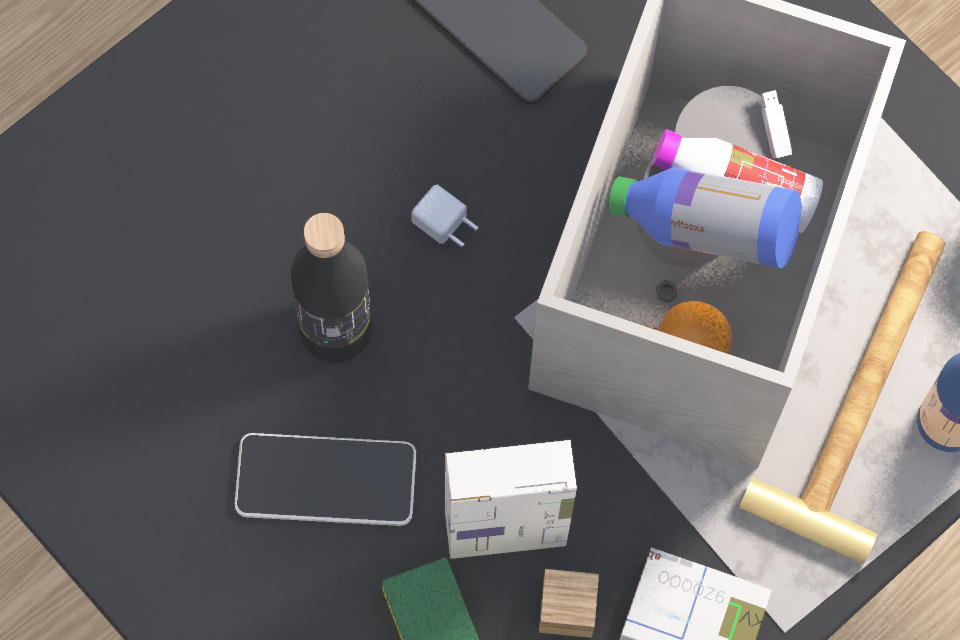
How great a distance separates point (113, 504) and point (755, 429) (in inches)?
20.67

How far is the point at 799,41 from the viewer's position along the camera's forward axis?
209.0 cm

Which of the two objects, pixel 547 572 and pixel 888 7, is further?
pixel 888 7

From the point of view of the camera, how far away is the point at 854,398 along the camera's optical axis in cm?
215.9

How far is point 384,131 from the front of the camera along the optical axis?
2.257 m

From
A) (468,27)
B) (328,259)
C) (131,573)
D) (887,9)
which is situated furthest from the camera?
(887,9)

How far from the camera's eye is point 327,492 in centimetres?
214.6

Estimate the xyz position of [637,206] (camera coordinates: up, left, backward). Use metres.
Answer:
(0.088, -0.123, -2.051)

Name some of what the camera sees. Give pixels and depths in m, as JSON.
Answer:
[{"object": "box", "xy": [509, 498], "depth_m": 1.976}, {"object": "hammer", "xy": [851, 421], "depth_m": 2.151}]

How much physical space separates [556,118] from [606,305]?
0.578 ft

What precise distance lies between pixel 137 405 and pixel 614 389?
1.303 feet

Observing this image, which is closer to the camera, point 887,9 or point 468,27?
point 468,27

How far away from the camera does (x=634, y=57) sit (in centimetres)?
204.0

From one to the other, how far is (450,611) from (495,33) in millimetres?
514

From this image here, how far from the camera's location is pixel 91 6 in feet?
10.589

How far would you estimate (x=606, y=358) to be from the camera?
2.040 metres

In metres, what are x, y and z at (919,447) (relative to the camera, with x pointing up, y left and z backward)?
(-0.105, -0.362, -2.172)

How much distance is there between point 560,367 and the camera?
2.100 m
